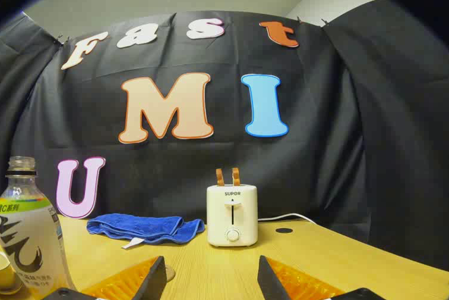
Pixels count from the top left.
Q: would the white toaster at (231,199) be more than 10 in across
A: Nope
Q: How far off is the white toaster at (231,199) from whoever took this picture?
A: 17.6 in, roughly.
